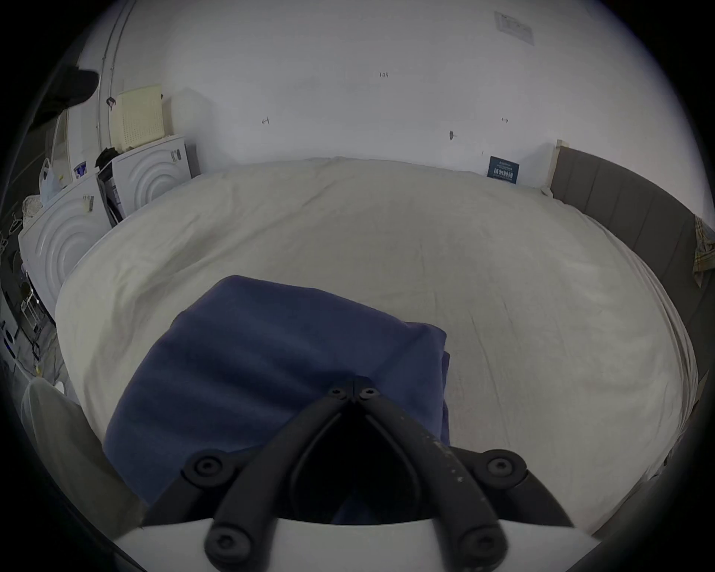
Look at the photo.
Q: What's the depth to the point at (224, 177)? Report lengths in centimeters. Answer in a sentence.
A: The distance between the lens and the point at (224, 177) is 68.4 cm.
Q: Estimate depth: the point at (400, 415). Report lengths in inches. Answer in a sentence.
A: The point at (400, 415) is at a depth of 2.8 in.
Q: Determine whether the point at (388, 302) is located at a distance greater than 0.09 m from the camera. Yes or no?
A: yes
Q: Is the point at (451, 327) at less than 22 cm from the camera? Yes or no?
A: yes
